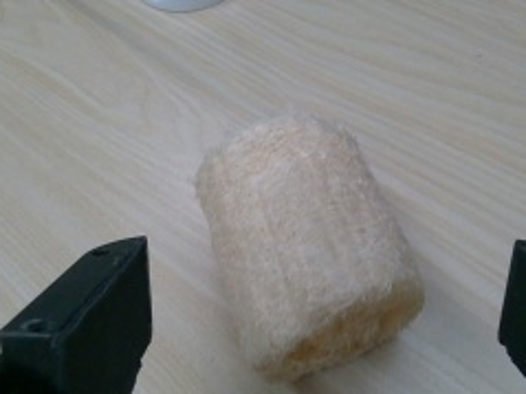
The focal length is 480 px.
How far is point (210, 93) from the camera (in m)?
0.256
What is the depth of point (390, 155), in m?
0.230
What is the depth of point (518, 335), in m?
0.091
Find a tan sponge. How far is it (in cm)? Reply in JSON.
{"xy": [322, 285], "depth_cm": 12.8}
